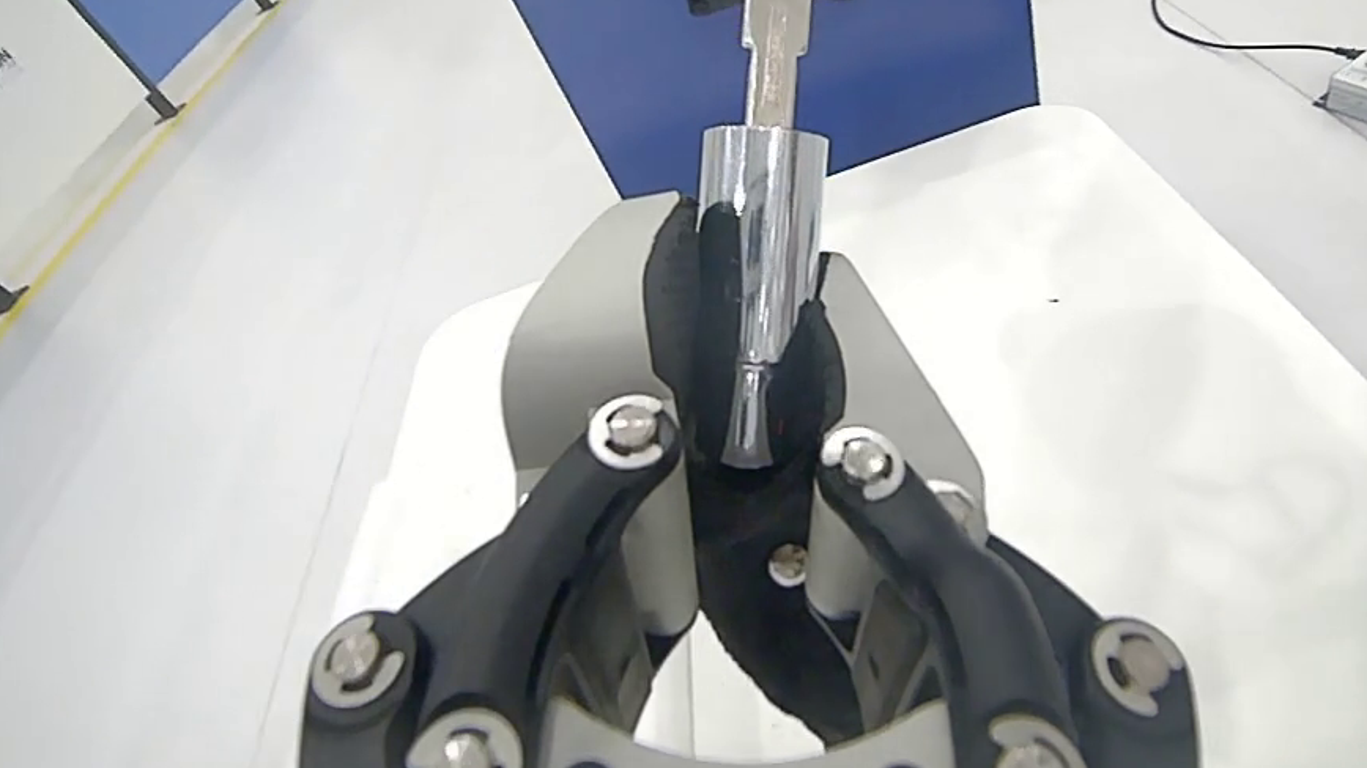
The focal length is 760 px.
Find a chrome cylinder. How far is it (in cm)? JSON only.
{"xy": [766, 173], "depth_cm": 11.5}
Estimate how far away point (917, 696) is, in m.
0.076
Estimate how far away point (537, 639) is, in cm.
6.9
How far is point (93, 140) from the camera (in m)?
3.268
